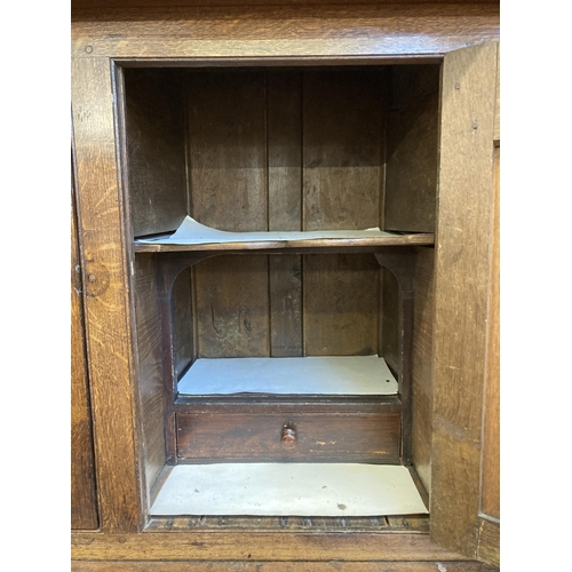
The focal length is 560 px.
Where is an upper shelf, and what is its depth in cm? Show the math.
Pixel: (272, 239)
Edge pixels: (135, 241), (433, 237)
Size in pixels = √((433 - 135)² + (241 - 237)²) = 298 px
True size ≈ 42.3 cm
Depth = focal length · true size / size in pixels = 560 · 42.3 / 298 = 79.5 cm
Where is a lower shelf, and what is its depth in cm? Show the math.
Pixel: (290, 491)
Edge pixels: (159, 491), (415, 491)
Size in pixels = 415 - 159 = 256 px
True size ≈ 38.4 cm
Depth = focal length · true size / size in pixels = 560 · 38.4 / 256 = 84.0 cm
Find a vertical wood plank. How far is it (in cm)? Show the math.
Pixel: (461, 291)
Edge pixels: (454, 548), (471, 47)
Size in pixels = √((471 - 454)² + (548 - 47)²) = 501 px
True size ≈ 63.9 cm
Depth = focal length · true size / size in pixels = 560 · 63.9 / 501 = 71.4 cm
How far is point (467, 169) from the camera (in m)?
0.69
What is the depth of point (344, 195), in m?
1.05
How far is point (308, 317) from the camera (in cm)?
110.5
